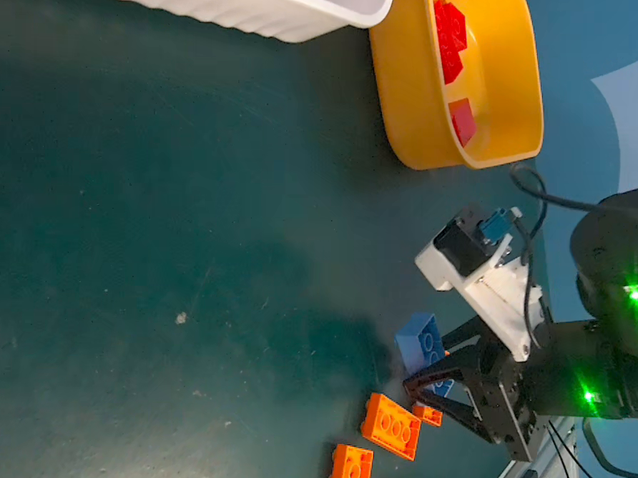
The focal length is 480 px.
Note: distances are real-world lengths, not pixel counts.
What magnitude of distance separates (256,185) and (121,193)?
83 mm

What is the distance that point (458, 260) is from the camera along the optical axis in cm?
28.8

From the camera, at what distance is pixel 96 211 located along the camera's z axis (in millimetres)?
224

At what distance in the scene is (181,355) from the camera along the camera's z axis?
0.248 metres

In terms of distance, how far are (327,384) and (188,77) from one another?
199 millimetres

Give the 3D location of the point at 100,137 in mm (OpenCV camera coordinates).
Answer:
(-99, -42, 228)

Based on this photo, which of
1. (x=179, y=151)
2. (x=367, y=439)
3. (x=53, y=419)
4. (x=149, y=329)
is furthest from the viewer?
(x=367, y=439)

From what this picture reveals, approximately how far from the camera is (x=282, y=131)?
31.3 cm

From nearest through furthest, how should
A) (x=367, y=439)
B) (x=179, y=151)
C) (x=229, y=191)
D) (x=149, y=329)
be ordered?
1. (x=149, y=329)
2. (x=179, y=151)
3. (x=229, y=191)
4. (x=367, y=439)

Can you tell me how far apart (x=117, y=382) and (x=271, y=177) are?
0.140 metres

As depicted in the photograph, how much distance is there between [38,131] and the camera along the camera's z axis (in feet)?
0.686

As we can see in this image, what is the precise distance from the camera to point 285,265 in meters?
0.306

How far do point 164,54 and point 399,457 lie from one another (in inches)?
12.64

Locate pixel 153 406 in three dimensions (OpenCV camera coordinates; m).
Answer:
(-0.080, 0.077, 0.236)

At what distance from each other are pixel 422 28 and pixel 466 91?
191 mm

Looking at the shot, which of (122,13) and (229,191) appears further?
(229,191)

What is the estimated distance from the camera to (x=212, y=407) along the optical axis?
0.853 ft

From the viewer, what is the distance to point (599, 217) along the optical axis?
0.233 meters

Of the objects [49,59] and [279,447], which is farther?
[279,447]

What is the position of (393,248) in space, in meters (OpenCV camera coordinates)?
(0.063, 0.009, 0.397)

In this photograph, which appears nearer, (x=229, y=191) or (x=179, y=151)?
(x=179, y=151)

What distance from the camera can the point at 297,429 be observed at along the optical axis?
0.996ft

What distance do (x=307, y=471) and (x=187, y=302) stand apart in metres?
0.137
